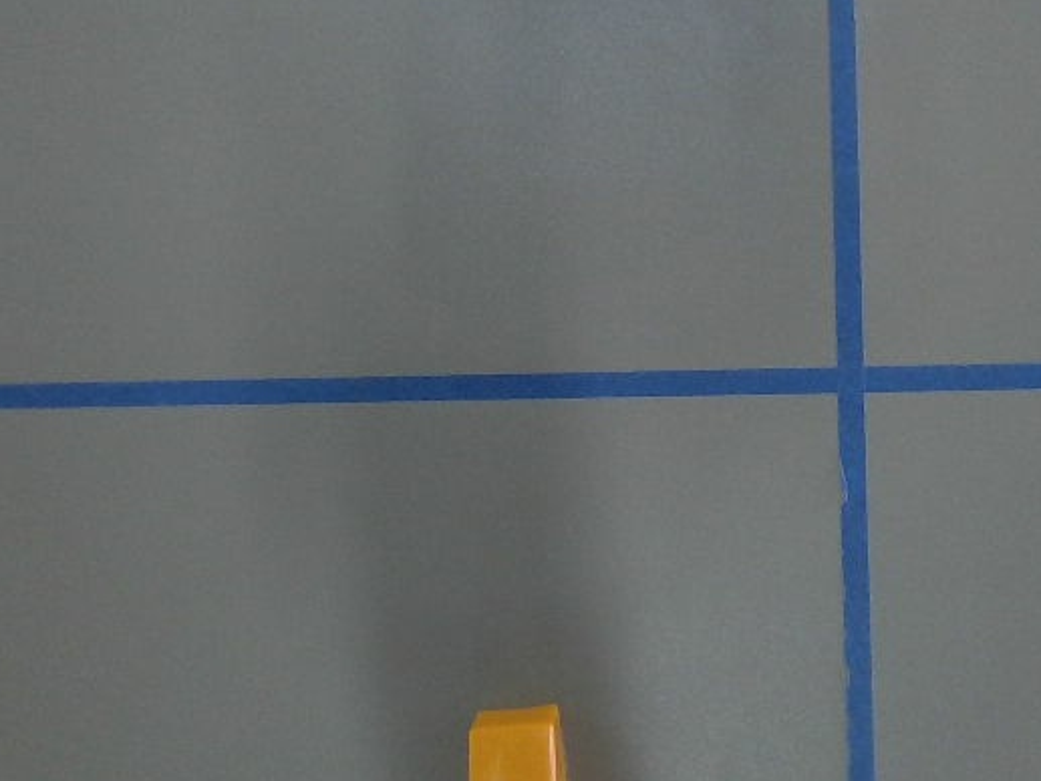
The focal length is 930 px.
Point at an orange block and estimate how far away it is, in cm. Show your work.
Pixel: (514, 743)
Edge pixels: (470, 761), (564, 761)
Size in the image = 564 - 470 = 94 px
Actual size: about 3.4 cm
Depth = focal length * actual size / size in the image = 930 * 3.4 / 94 = 33.6 cm
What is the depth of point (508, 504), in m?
0.358
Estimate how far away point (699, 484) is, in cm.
35.5
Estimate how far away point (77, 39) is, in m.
0.372
